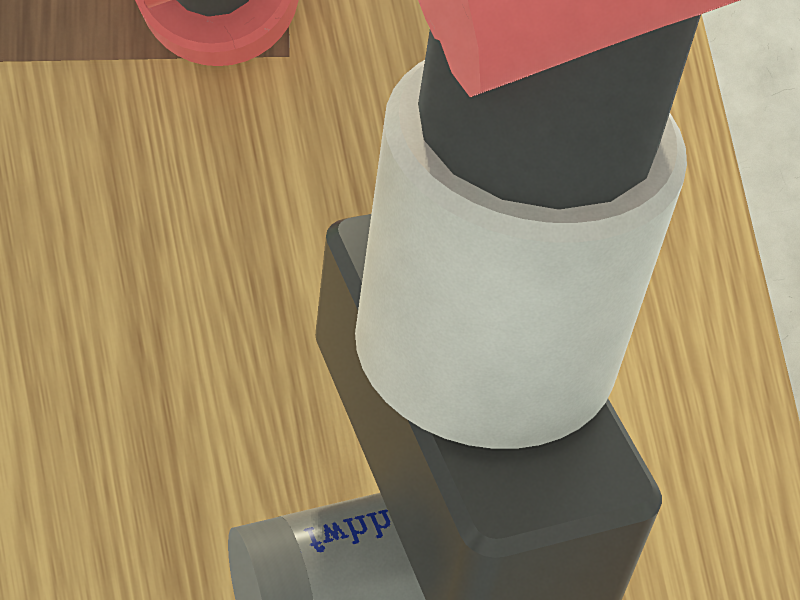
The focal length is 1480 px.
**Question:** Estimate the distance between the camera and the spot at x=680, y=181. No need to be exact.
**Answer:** The depth is 339 mm.

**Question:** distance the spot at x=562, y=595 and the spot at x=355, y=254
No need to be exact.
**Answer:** Best guess: 111 mm.

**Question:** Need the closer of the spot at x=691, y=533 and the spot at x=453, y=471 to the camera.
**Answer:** The spot at x=453, y=471 is nearer.

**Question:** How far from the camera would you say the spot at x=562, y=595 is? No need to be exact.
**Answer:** Depth: 388 mm.

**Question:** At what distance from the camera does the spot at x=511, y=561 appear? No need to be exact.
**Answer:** I'd estimate 364 mm.

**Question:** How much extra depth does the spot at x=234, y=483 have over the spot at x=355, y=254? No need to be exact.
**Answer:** Around 432 mm, I think.

